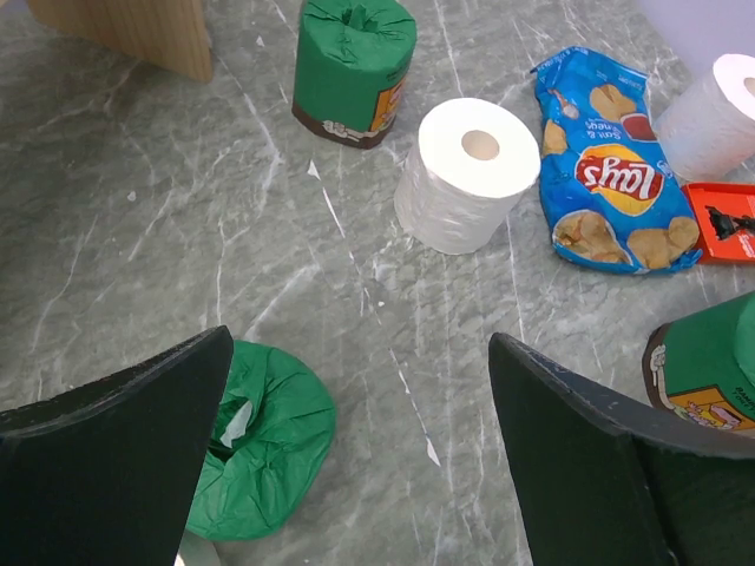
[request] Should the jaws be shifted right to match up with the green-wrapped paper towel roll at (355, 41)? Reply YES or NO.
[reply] NO
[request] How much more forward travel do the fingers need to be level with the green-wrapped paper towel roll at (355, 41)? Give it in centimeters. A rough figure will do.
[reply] The green-wrapped paper towel roll at (355, 41): 36 centimeters.
